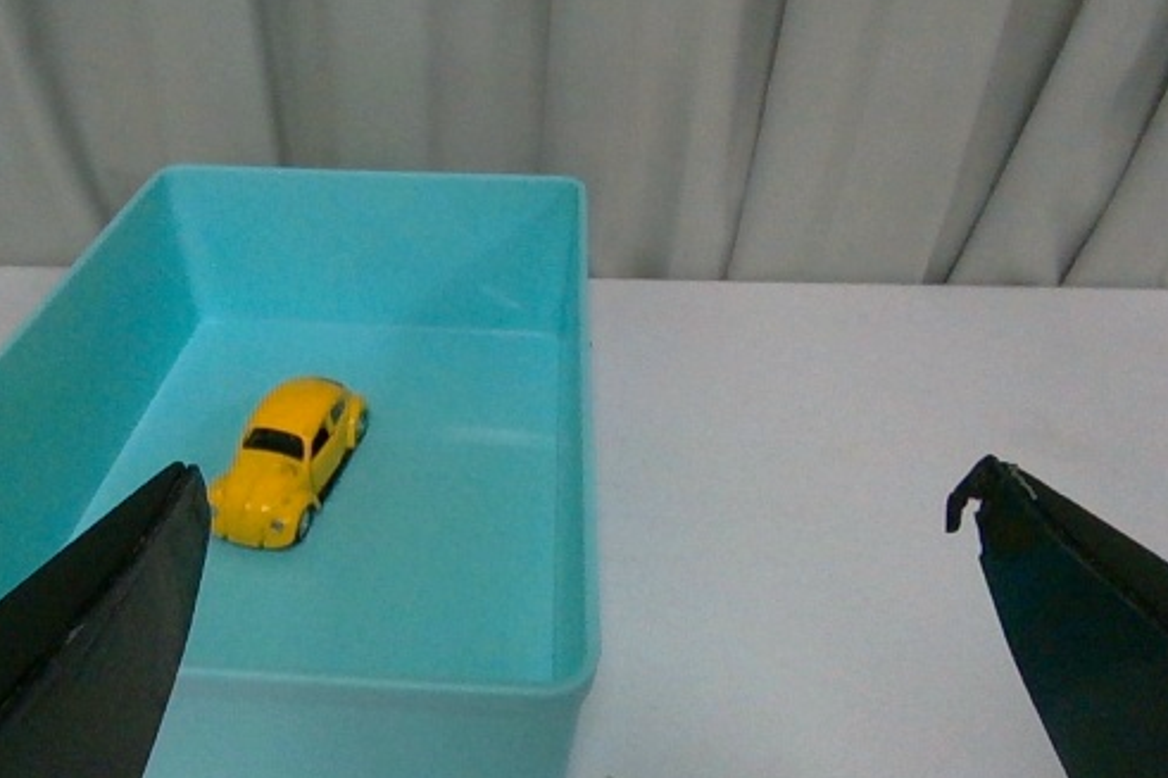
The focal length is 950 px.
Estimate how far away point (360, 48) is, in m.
0.51
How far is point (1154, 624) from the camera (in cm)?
7.6
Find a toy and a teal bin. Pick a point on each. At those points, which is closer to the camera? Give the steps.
Toy: at (308, 424), depth: about 40.2 cm
Teal bin: at (165, 329), depth: about 52.1 cm
Comparison: 40.2 < 52.1
Answer: toy
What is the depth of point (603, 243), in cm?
57.3
